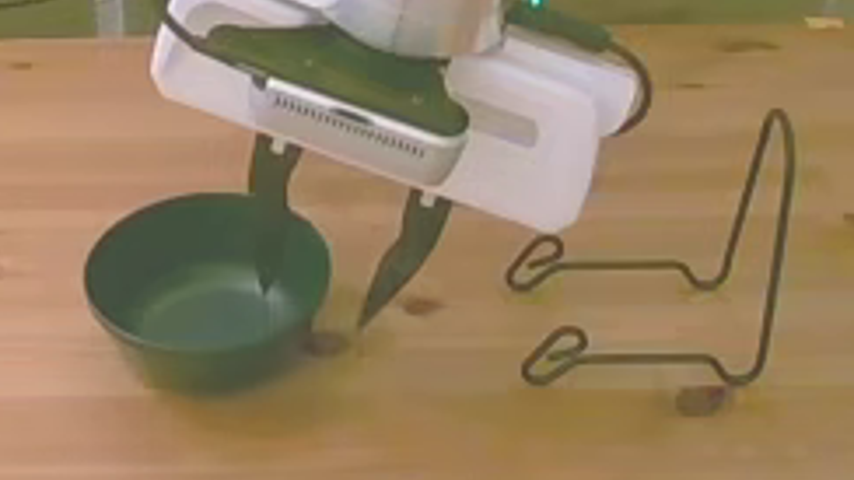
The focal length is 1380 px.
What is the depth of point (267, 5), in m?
0.566
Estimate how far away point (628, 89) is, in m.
0.562
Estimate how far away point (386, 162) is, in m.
0.600
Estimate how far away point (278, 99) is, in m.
0.600
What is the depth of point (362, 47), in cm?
56.0
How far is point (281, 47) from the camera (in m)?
0.589
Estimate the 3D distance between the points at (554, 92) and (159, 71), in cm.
17.3
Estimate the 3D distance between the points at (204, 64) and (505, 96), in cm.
13.1
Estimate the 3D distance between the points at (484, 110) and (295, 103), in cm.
8.2
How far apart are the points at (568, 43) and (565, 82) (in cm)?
1.8
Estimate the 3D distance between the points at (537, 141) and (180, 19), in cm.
15.9
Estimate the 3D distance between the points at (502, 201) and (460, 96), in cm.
5.2
